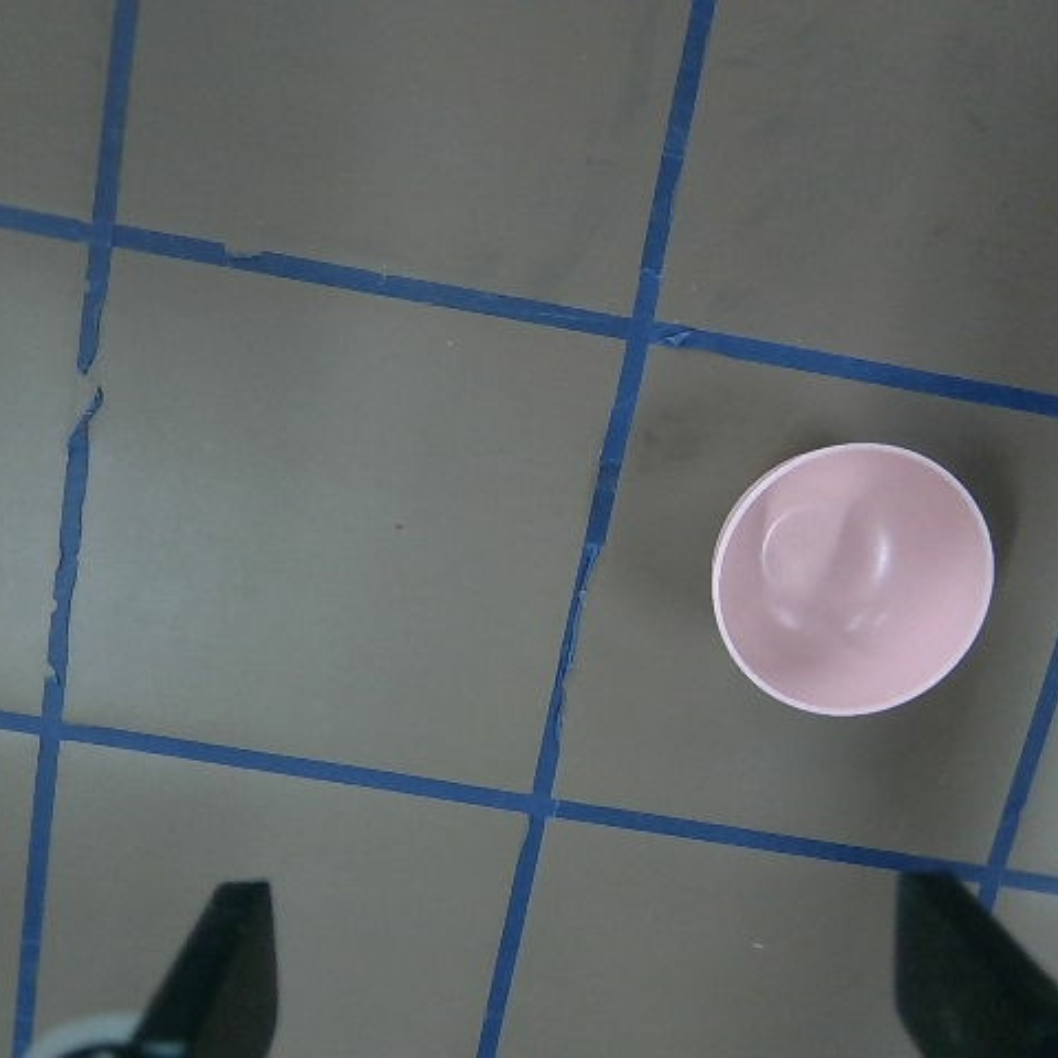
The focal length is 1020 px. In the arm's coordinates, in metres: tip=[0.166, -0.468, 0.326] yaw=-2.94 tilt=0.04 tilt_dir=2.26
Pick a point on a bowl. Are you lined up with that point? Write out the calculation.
Bowl: pixel (854, 556)
Where the gripper would land: (519, 556)
Gap right in the picture ~ 0.157 m
Gap up in the picture ~ -0.002 m
Picture right, in the arm's axes = (cos(yaw), sin(yaw)) = (cos(-2.94), sin(-2.94)) = (-0.980, -0.200)
Picture up, in the arm's axes = (-sin(yaw), cos(yaw)) = (0.200, -0.980)
Move = gap right * picture right + gap up * picture up = 0.157 * (-0.980, -0.200) + (-0.002) * (0.200, -0.980) = (-0.154, -0.029) m
Goal = tip + move = (0.166, -0.468) + (-0.154, -0.029) = (0.012, -0.497) m
Distance to move = sqrt((-0.154)**2 + (-0.029)**2) = 0.157 m
Lined up (within 0.02 m)? 0.157 >= 0.02, so no
